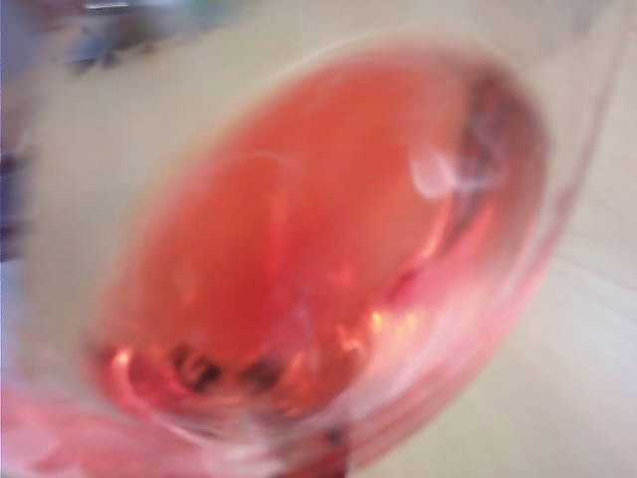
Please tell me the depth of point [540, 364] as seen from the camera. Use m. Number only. 0.236
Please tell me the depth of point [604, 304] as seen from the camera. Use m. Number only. 0.246
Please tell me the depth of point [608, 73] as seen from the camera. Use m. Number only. 0.362
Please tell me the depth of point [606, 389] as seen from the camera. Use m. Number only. 0.219
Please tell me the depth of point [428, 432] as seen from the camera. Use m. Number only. 0.230
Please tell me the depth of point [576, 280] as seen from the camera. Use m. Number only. 0.260
